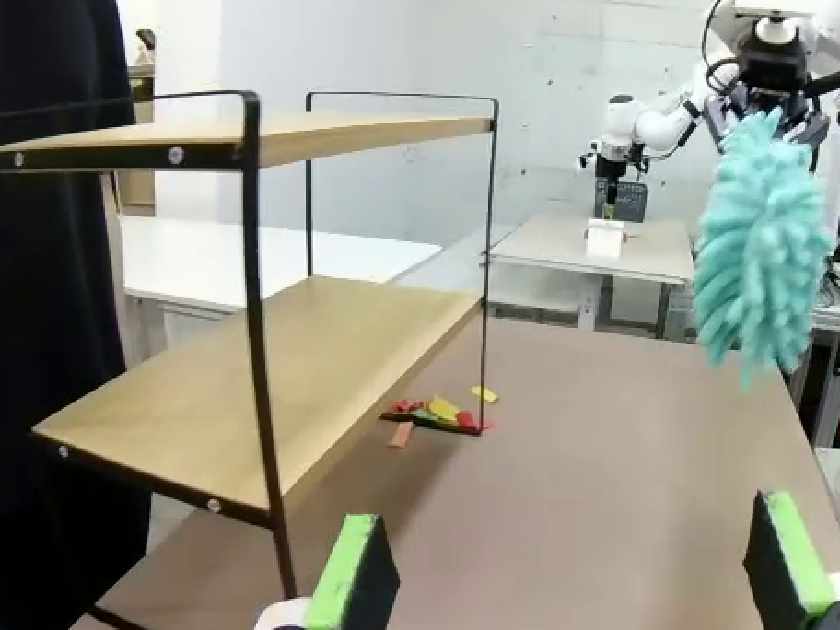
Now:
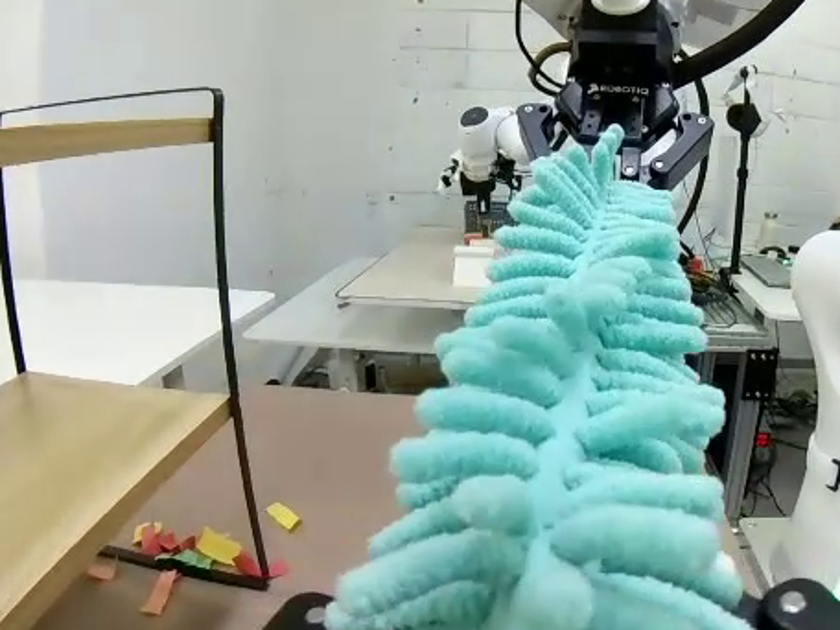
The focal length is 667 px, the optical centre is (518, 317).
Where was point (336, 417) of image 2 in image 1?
[515, 336]
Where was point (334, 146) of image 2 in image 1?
hidden
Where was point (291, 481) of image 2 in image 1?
[486, 375]
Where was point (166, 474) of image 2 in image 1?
[454, 333]
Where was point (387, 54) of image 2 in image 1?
[526, 38]
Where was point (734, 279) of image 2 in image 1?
[836, 266]
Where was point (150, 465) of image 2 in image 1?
[448, 324]
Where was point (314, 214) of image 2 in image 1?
[450, 182]
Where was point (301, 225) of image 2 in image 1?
[437, 192]
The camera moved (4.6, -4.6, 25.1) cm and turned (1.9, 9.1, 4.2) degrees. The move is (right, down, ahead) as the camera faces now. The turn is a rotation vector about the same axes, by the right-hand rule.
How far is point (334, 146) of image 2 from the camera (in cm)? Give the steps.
Same point in image 1: hidden, so can't triangulate
Estimated depth ≈ 311.0 cm
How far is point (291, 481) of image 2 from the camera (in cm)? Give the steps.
Same point in image 1: (486, 375)
Lens distortion: too large to triangulate
Estimated depth ≈ 61.4 cm
